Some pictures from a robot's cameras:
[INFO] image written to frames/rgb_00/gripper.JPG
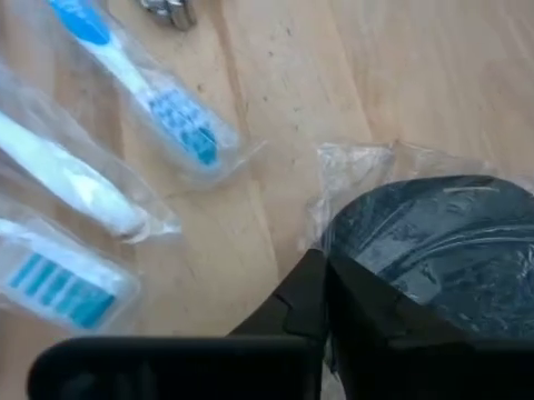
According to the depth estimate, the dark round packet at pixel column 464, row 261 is 115 millimeters from the camera.
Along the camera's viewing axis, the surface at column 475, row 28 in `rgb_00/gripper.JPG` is 148 millimeters out.
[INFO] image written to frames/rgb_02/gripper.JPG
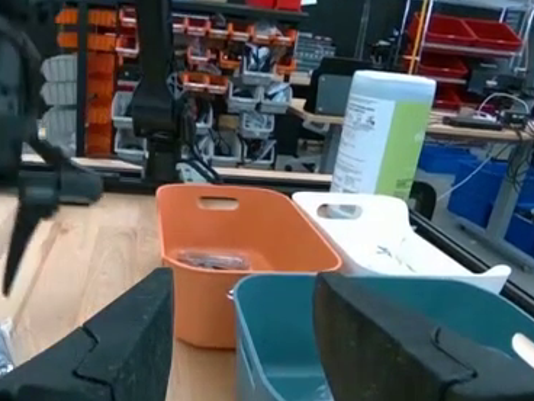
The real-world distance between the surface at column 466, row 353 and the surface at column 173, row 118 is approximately 631 millimeters.
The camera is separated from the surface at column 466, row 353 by 70 millimeters.
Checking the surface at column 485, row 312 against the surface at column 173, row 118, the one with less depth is the surface at column 485, row 312.
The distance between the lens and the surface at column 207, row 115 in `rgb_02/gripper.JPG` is 2364 millimeters.
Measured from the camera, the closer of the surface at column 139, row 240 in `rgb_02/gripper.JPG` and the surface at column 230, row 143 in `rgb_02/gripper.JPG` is the surface at column 139, row 240 in `rgb_02/gripper.JPG`.
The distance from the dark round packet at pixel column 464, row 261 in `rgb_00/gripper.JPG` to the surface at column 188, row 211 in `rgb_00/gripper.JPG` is 95 millimeters.
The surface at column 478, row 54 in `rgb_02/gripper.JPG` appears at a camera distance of 3456 millimeters.
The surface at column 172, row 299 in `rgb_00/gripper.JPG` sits 120 millimeters from the camera.
